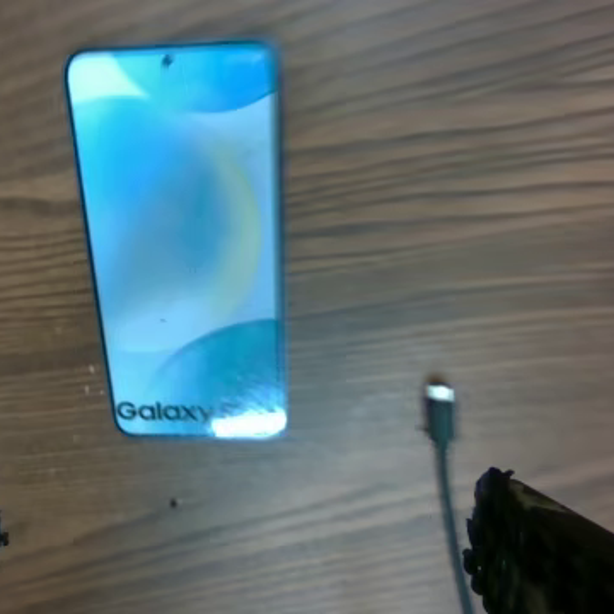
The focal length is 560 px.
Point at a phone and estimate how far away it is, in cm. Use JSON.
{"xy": [174, 103], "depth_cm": 19.0}
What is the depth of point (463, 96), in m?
0.192
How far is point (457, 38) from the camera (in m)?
0.185
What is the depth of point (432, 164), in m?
0.201
